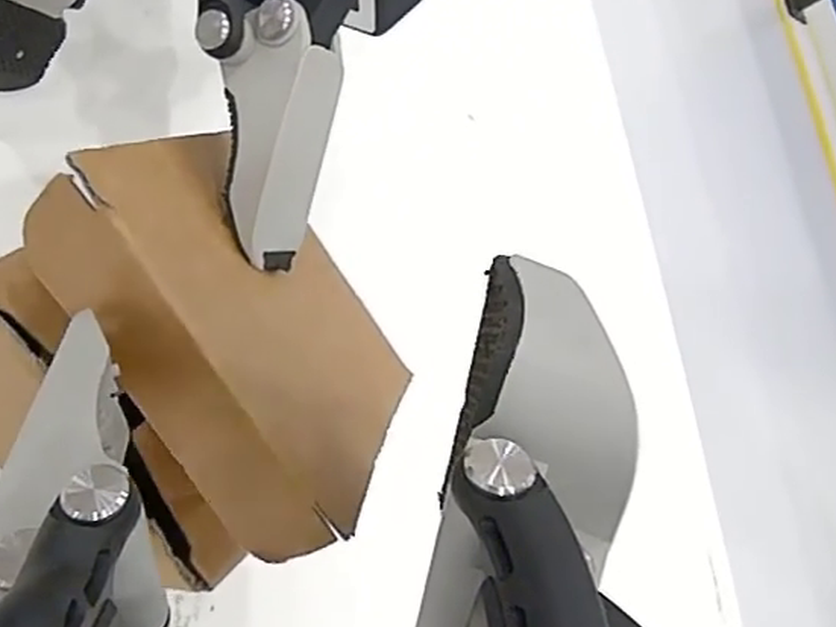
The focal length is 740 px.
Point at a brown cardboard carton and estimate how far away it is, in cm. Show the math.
Position in the image: (275, 389)
Opposite edges: (94, 149), (362, 504)
Apparent size = √((362 - 94)² + (504 - 149)²) = 445 px
Physical size ≈ 8.5 cm
Depth = focal length × physical size / apparent size = 740 × 8.5 / 445 = 14.1 cm
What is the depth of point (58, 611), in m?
0.074
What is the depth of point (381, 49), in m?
0.351
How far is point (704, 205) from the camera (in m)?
1.803
